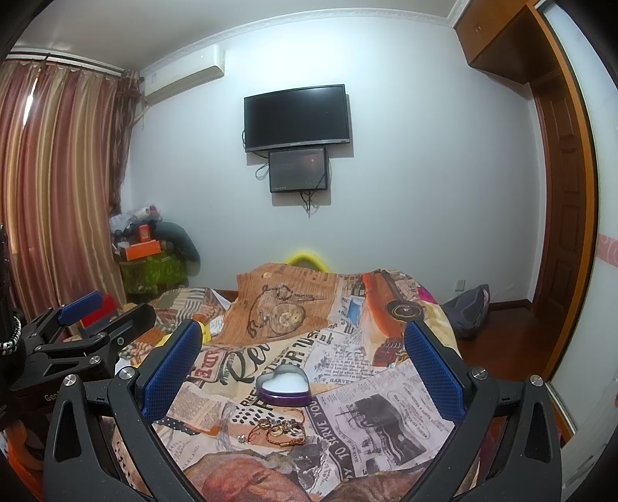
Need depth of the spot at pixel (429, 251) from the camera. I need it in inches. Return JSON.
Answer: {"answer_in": 61.1}
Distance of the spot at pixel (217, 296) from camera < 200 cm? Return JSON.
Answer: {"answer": true}
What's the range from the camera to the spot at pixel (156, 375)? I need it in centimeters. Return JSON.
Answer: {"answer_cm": 6.7}
